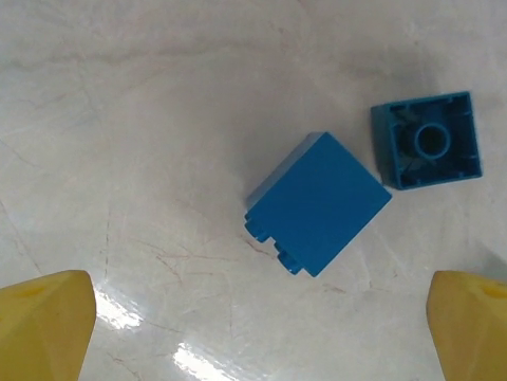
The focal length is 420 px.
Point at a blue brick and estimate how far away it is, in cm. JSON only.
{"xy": [319, 198], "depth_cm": 14.0}
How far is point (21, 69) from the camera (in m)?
0.165
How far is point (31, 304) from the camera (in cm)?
7.2
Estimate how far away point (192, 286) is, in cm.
16.7
